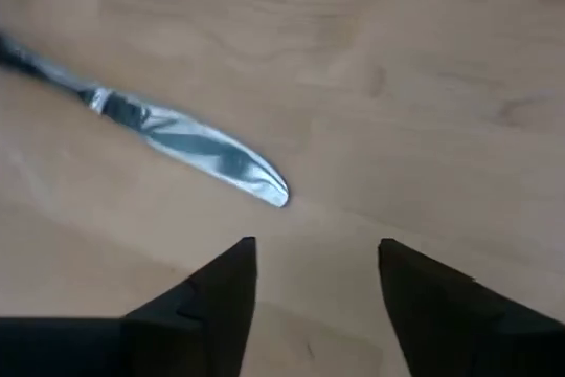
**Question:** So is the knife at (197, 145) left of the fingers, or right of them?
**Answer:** left

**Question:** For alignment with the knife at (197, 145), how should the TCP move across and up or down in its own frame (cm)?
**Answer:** left: 5.3 centimeters / up: 2.1 centimeters

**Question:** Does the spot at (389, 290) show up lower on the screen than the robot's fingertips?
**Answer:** yes

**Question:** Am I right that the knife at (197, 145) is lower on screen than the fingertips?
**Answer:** no

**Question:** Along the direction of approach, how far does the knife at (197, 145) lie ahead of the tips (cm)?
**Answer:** 5.6 centimeters

